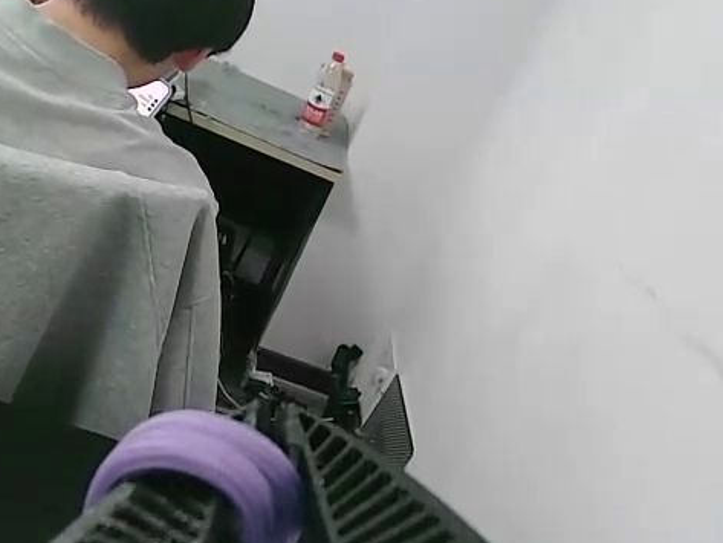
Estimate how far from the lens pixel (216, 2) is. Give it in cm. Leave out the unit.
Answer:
66.5
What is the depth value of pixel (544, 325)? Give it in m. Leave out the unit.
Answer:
1.068
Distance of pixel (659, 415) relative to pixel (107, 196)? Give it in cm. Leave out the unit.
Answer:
60.8
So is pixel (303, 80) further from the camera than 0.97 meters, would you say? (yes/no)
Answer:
Yes
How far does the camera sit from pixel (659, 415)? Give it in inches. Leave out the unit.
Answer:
30.1
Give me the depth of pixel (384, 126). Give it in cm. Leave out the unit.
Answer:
184.3
